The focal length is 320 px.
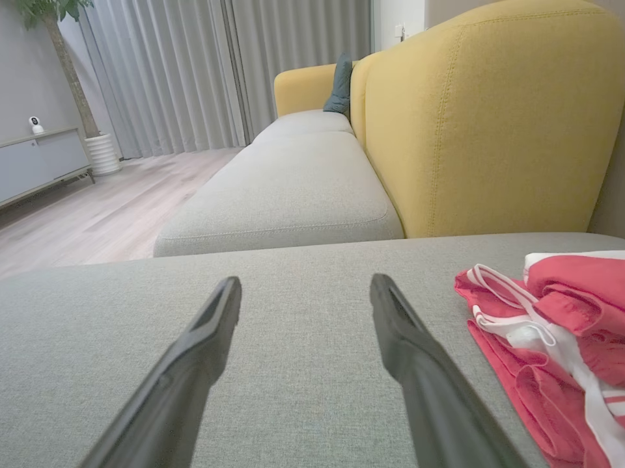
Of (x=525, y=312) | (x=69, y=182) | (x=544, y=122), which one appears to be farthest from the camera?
(x=69, y=182)

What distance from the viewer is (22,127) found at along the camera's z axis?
2.557 metres

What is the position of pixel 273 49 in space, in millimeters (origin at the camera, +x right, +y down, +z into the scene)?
(-413, -1917, 3462)

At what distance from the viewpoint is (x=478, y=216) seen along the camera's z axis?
57.9 cm

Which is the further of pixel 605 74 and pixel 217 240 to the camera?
pixel 217 240

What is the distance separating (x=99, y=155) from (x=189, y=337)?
373.2 cm

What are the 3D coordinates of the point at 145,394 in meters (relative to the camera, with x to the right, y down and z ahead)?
(-0.034, 0.033, 0.062)

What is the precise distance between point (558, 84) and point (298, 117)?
207.3 cm

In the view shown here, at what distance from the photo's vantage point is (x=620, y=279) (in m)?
0.217

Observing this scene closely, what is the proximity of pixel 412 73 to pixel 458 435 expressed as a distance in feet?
2.324

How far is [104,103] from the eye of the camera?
367.0 centimetres

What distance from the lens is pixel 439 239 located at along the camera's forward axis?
496 mm

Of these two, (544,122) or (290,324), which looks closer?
(290,324)

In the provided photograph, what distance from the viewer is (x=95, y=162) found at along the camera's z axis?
3.088 meters

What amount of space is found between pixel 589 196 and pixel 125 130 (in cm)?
437.9

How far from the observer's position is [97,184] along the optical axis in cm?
288.1

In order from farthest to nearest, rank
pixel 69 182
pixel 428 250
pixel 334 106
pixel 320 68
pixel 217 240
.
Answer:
pixel 69 182
pixel 320 68
pixel 334 106
pixel 217 240
pixel 428 250

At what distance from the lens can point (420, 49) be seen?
0.647m

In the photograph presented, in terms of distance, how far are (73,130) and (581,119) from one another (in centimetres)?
339.3

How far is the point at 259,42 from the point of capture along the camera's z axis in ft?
11.283

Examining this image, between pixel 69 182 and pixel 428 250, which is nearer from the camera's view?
pixel 428 250

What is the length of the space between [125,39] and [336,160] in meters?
3.640

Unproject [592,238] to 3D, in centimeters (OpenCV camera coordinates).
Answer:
(40.7, 0.6, 46.8)
